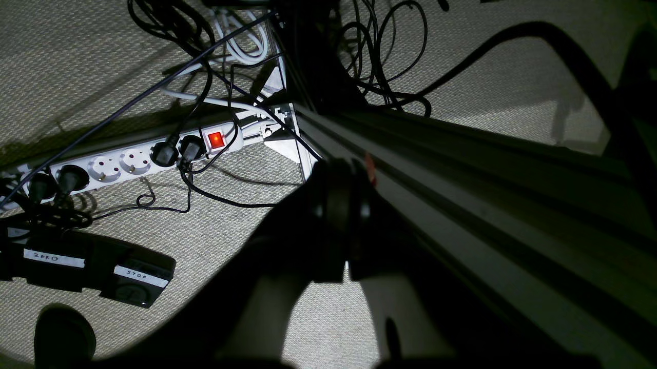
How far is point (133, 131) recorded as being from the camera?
411 millimetres

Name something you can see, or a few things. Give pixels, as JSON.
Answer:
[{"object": "power strip", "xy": [129, 163]}, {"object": "metal frame rail", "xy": [462, 169]}]

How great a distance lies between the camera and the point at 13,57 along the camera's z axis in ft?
1.08

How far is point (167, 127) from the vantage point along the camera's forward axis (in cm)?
41.6

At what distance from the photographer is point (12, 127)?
35.6 centimetres

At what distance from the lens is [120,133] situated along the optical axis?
40.7 cm
